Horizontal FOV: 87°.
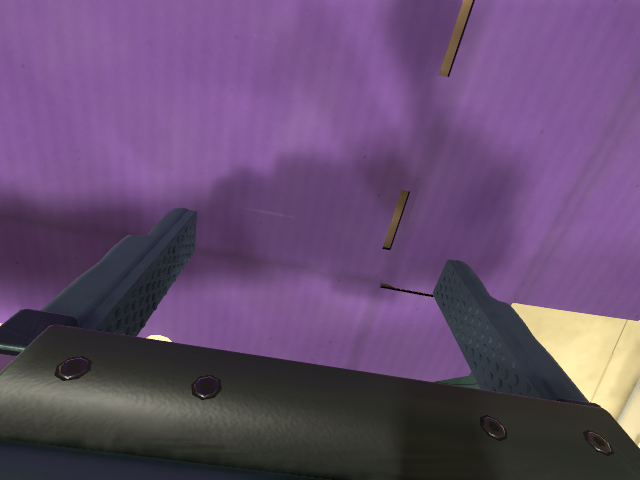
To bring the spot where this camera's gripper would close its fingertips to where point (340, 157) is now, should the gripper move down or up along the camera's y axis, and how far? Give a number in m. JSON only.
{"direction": "up", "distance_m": 0.047}

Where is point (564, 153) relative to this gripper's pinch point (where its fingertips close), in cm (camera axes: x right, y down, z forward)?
(11.8, -4.9, 1.3)

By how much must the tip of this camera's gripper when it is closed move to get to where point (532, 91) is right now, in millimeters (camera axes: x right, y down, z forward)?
(95, -74, 1)

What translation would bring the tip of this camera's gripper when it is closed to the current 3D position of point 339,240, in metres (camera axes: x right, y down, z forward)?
(0.010, -0.006, 0.034)

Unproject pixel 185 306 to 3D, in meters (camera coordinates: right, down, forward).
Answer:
(-0.082, 0.041, 0.207)

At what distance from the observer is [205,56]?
5.82 inches

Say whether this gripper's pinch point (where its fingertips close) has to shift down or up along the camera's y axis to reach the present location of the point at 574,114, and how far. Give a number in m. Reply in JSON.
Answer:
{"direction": "up", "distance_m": 0.065}

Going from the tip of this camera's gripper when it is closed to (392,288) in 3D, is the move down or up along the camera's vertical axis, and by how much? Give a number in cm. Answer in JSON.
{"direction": "down", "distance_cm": 2.2}

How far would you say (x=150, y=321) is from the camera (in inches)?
8.36

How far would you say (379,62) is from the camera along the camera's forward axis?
14.9cm

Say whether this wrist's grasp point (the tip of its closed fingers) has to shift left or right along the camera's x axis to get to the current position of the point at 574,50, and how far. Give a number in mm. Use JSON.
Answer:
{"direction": "right", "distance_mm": 109}

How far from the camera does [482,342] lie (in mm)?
117

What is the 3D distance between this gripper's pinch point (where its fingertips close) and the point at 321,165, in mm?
46

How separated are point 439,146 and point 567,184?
0.07 meters

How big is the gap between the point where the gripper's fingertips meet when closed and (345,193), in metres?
0.04

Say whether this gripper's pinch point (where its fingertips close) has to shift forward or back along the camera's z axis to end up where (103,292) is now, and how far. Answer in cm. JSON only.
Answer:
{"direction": "back", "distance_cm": 6.6}

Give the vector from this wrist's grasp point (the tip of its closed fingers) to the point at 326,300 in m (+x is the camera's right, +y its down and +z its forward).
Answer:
(0.003, 0.030, 0.052)

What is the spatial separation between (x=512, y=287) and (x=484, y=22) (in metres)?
0.14

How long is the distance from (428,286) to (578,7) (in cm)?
14.3

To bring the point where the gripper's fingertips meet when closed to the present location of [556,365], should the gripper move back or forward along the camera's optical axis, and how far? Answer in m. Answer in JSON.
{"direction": "back", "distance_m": 0.052}
